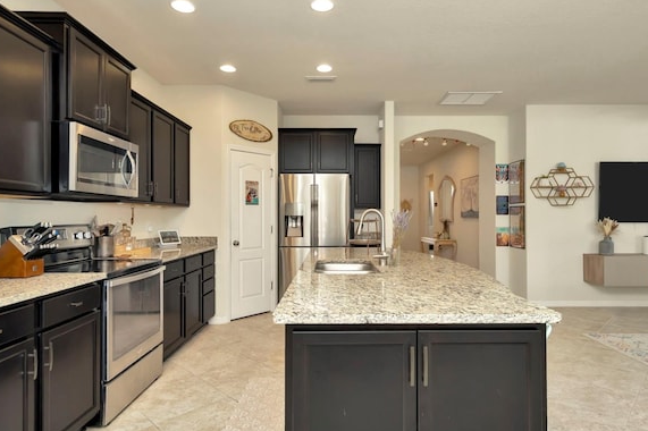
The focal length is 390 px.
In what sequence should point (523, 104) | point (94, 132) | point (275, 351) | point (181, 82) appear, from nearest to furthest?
point (94, 132)
point (275, 351)
point (181, 82)
point (523, 104)

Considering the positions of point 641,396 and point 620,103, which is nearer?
point 641,396

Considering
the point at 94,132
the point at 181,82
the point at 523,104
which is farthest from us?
the point at 523,104

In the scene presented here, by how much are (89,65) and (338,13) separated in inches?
67.1

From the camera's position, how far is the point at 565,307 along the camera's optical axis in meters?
5.12

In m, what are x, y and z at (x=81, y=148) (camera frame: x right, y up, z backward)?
(-1.42, 0.40, -2.34)

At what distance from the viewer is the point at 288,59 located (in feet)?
12.3

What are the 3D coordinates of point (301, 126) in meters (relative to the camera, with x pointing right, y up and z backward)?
(-0.33, 1.31, -5.80)

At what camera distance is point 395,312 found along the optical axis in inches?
51.0

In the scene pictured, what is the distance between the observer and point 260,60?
3.77m

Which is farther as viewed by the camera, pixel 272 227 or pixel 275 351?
pixel 272 227

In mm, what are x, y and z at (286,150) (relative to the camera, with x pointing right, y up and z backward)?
(-503, 879, -5330)

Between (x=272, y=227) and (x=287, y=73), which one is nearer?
(x=287, y=73)

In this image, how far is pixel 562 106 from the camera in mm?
5230

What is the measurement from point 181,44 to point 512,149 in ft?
14.8

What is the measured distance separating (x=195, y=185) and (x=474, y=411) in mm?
3914

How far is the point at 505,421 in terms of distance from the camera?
1.28 meters

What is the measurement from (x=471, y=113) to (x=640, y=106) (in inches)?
85.1

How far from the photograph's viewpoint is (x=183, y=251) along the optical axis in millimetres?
3792

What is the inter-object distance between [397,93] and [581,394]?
3511mm

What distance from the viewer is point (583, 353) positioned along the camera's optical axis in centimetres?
341

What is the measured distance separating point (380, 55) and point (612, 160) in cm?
379

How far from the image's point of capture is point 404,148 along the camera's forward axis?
8.46 m
